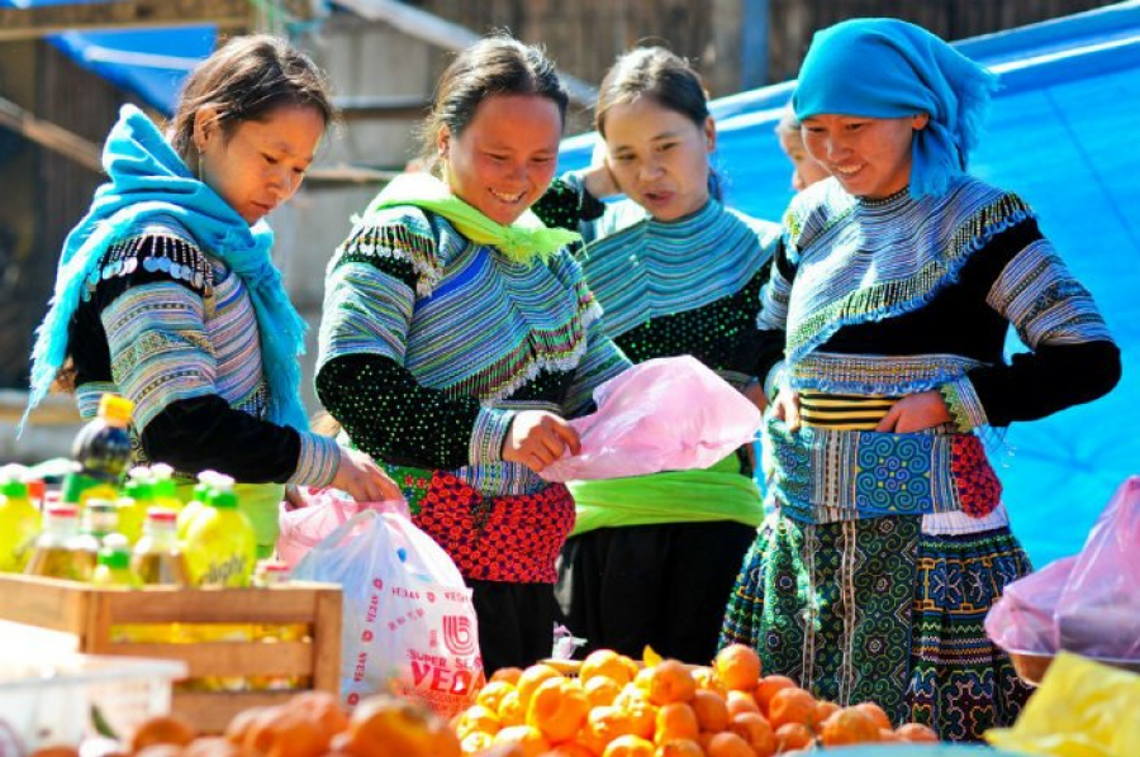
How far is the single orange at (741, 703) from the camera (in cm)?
505.1
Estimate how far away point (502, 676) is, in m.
5.31
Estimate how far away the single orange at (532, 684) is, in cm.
510.5
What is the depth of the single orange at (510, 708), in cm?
504.7
